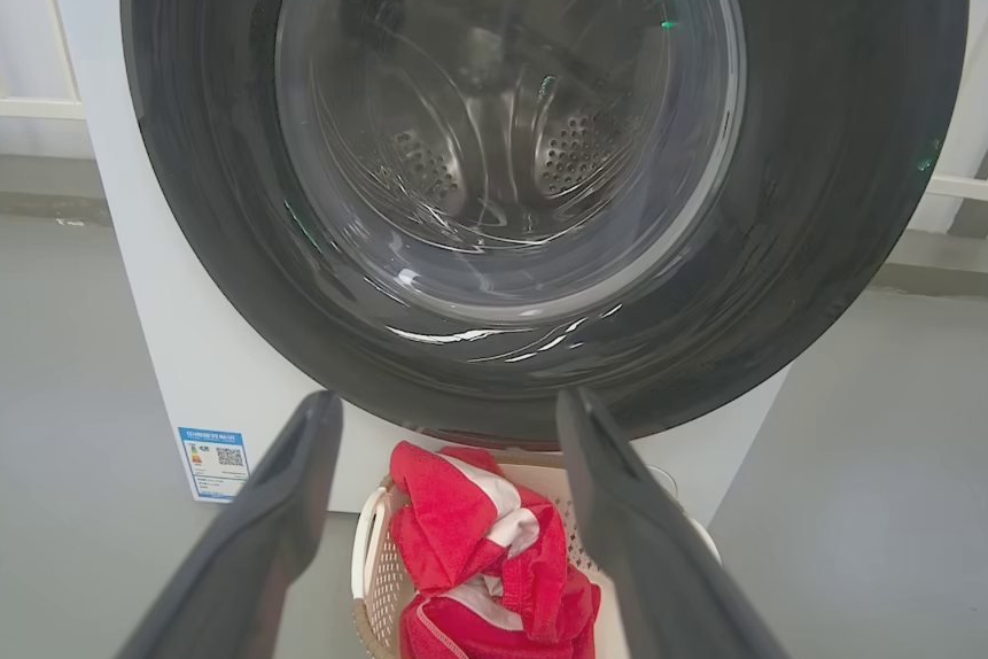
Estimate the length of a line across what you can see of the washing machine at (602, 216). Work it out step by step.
Actual size ~ 57.4 cm
Endpoints: (113, 216), (909, 216)
Size in the image = 909 - 113 = 796 px
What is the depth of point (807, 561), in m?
0.690
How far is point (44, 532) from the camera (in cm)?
64.9
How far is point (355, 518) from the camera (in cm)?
67.7
